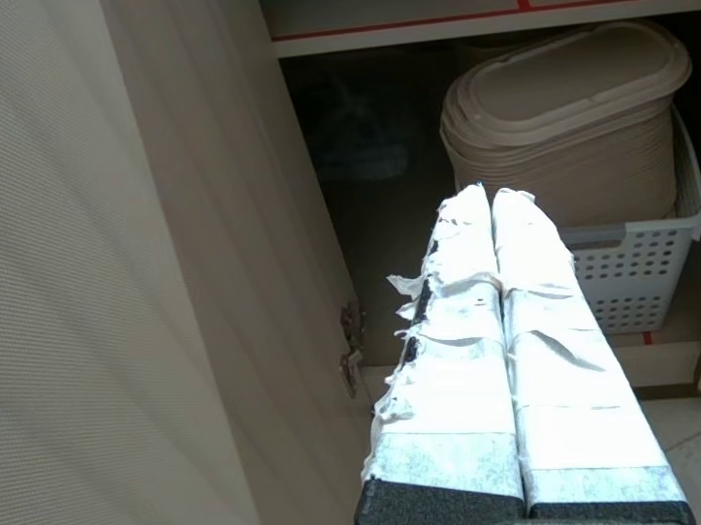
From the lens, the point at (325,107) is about 1.111 metres away.
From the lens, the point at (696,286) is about 0.725 metres away.
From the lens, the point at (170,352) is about 0.387 metres away.
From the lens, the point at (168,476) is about 0.388 metres away.
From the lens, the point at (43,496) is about 0.310 metres away.
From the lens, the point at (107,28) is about 0.332 metres away.
